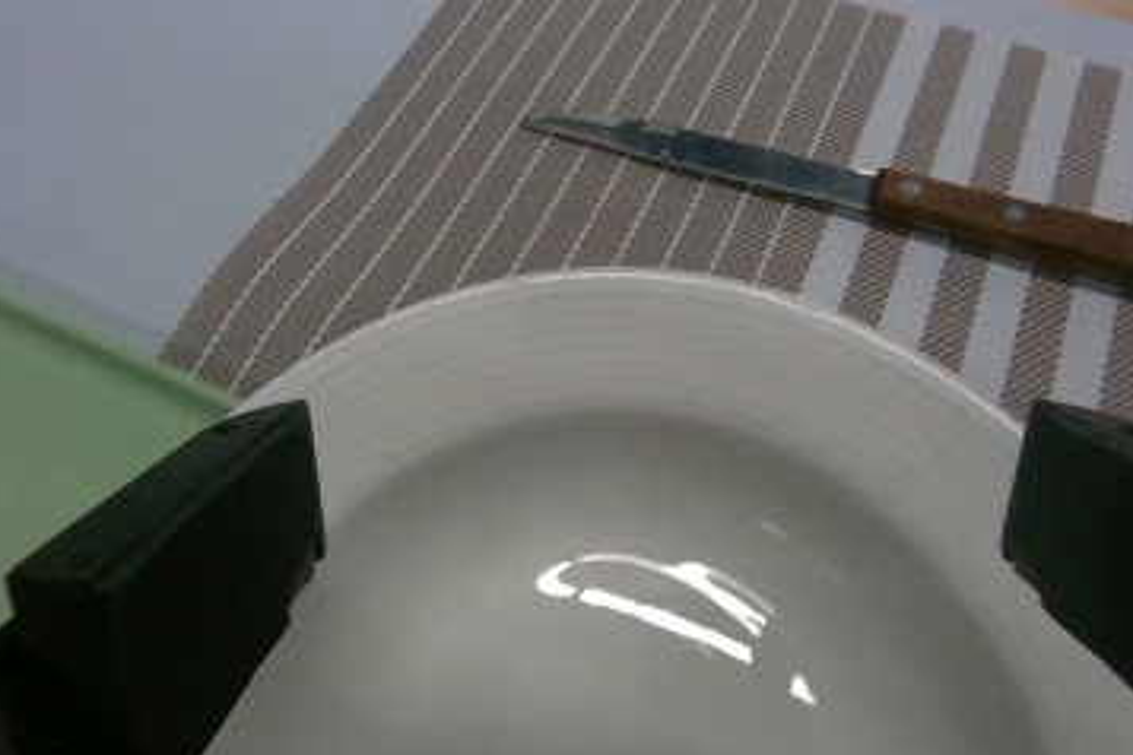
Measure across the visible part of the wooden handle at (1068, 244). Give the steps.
Actual span ≈ 1.4 cm
Edges: (1063, 264), (1076, 215)
Apparent span = √((1076 - 1063)² + (264 - 215)²) = 51 px
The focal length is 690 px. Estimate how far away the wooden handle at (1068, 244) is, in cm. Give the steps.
Distance from the camera = focal length · actual span / apparent span = 690 · 1.4 / 51 = 18.9 cm
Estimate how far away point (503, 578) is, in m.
0.15
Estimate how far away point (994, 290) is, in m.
0.19
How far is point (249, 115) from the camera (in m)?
0.23
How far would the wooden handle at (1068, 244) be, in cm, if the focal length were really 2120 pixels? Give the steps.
Distance from the camera = focal length · actual span / apparent span = 2120 · 1.4 / 51 = 58.2 cm
